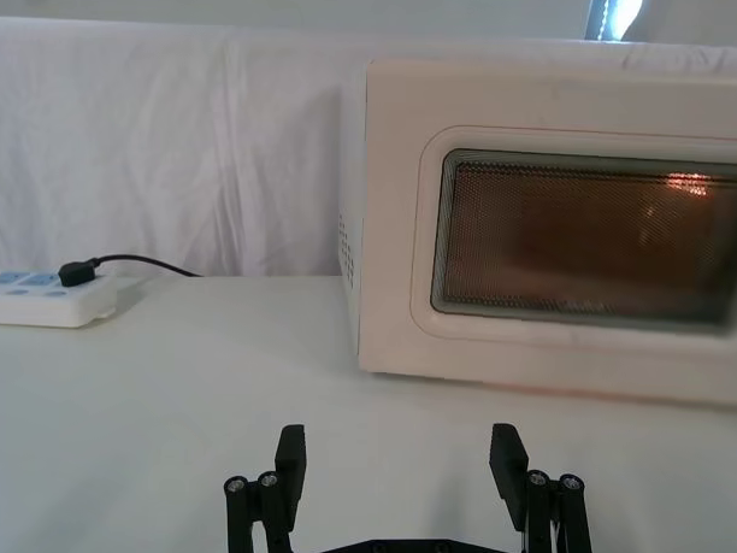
### Does the gap between the lens and the door at (583, 240) exceed 76 cm?
no

### the depth at the white power strip? Give it in cm. Number only.
46.6

### Answer this for the image: the spot at pixel (730, 40) closer to the camera than the spot at pixel (360, 517)?
no

